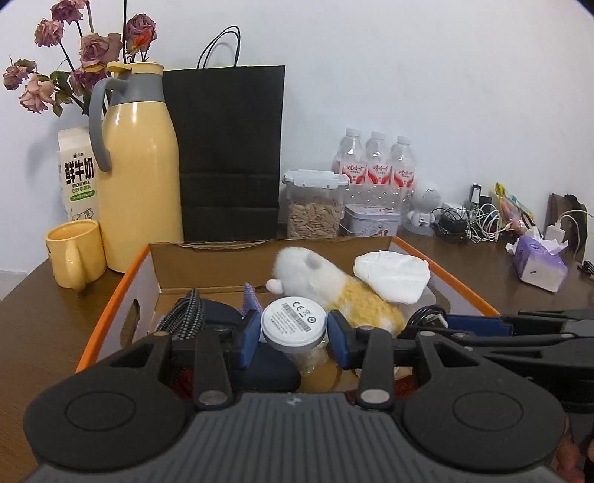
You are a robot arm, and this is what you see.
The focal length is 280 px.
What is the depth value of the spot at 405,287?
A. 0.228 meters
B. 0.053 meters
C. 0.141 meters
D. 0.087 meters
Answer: A
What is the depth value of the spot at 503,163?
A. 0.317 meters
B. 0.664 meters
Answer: B
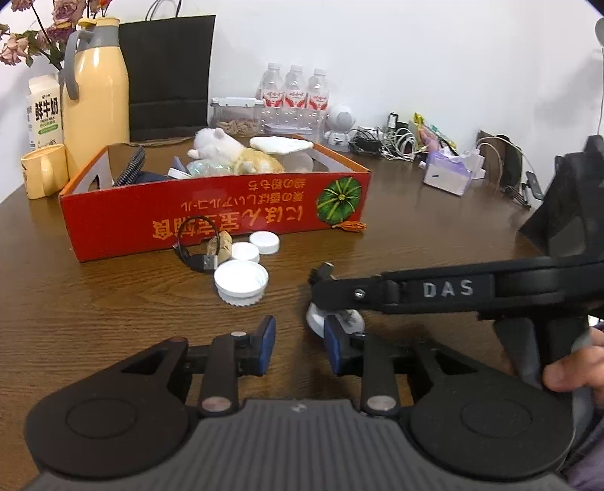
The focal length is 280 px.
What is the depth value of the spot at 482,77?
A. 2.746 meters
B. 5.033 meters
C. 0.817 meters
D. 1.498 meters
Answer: C
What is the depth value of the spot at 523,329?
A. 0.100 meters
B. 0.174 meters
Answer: A
